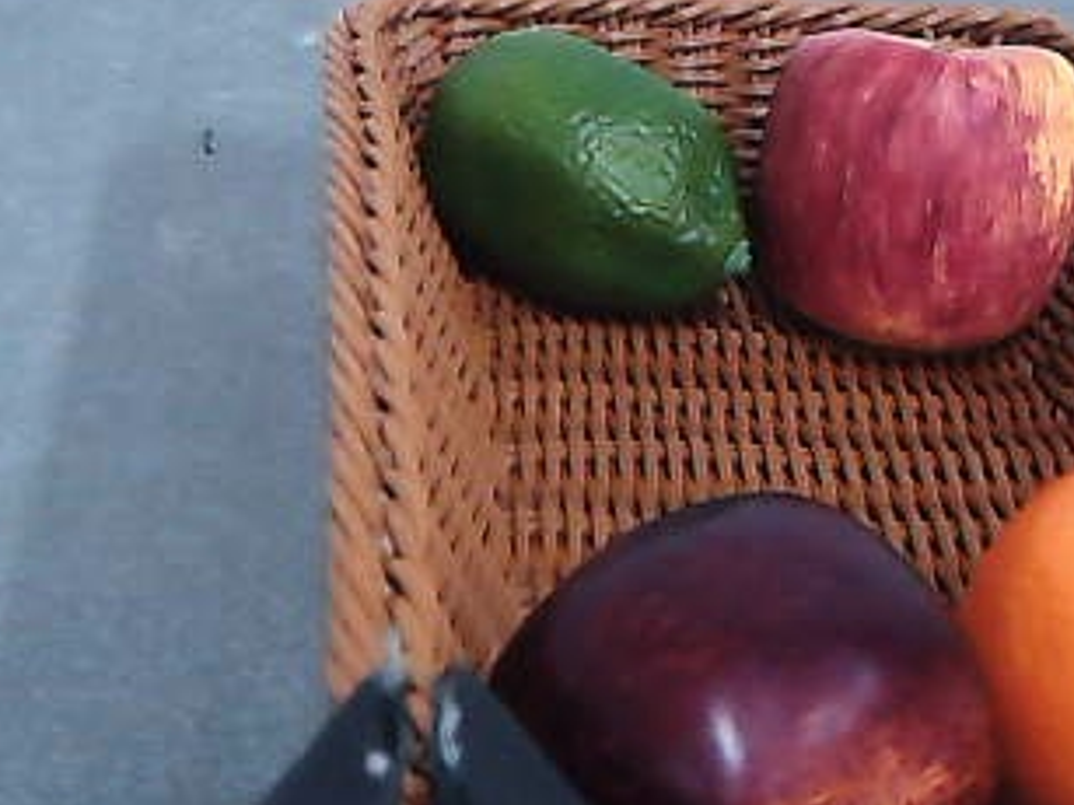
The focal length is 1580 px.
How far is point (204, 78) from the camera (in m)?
0.50
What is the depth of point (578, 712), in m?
0.20
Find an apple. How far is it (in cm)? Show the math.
Location: (921, 183)
Edge pixels: (907, 348), (934, 45)
Size in the image = √((934 - 907)² + (348 - 45)²) = 304 px
Physical size ≈ 6.5 cm
Distance from the camera = focal length · physical size / size in the image = 1580 · 6.5 / 304 = 33.8 cm
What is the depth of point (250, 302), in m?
0.39
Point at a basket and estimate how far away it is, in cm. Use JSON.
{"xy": [509, 428], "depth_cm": 33.6}
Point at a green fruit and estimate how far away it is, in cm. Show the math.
Location: (578, 173)
Edge pixels: (432, 106), (751, 258)
Size in the image = √((751 - 432)² + (258 - 106)²) = 353 px
Physical size ≈ 8.1 cm
Distance from the camera = focal length · physical size / size in the image = 1580 · 8.1 / 353 = 36.3 cm
